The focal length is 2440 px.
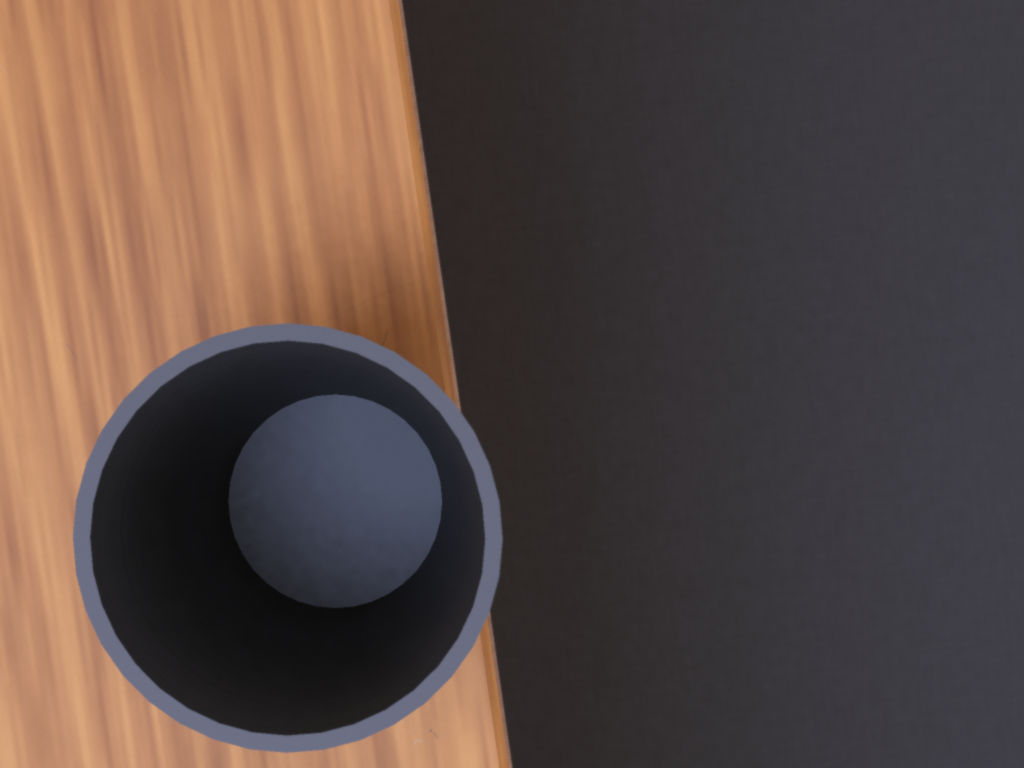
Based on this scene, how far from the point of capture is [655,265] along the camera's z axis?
1.24 meters

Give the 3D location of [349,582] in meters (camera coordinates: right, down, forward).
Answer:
(-0.035, 0.043, 0.530)

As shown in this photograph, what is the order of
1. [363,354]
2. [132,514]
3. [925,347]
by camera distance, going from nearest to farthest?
[363,354] → [132,514] → [925,347]

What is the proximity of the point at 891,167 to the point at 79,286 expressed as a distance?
0.77 m

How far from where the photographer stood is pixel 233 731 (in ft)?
1.40

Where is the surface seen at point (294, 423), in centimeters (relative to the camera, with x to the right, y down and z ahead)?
(-4.7, 0.9, 53.0)

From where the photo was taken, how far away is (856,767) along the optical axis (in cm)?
124.2

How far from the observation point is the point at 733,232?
4.064 feet

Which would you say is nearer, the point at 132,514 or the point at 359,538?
the point at 132,514

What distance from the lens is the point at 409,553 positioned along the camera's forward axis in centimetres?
53.0

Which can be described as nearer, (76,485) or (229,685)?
(229,685)

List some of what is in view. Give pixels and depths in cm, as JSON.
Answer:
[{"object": "cup", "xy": [287, 538], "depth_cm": 53.0}]

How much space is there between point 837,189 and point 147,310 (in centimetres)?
75.0

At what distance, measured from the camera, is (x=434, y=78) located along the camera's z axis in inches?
48.77

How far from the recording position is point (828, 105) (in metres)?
1.24

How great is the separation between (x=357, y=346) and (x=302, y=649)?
9.0 centimetres

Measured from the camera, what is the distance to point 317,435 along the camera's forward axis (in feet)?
1.74

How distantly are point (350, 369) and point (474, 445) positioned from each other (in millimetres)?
47
